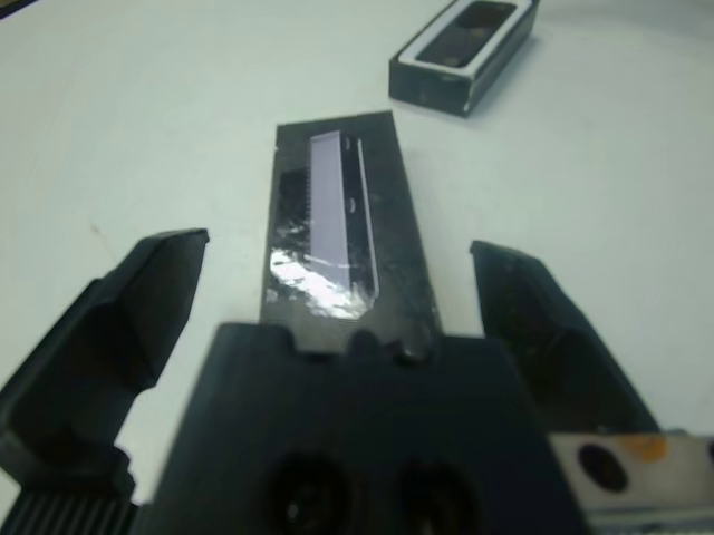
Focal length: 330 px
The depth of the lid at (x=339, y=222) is 4.5 inches.
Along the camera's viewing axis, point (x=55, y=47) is 11.1 inches out.
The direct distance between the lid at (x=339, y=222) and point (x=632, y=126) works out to 6.3 inches.
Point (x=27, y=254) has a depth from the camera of 6.1 inches.
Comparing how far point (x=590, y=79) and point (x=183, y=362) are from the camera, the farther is point (x=590, y=79).
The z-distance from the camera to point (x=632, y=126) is 6.2 inches.
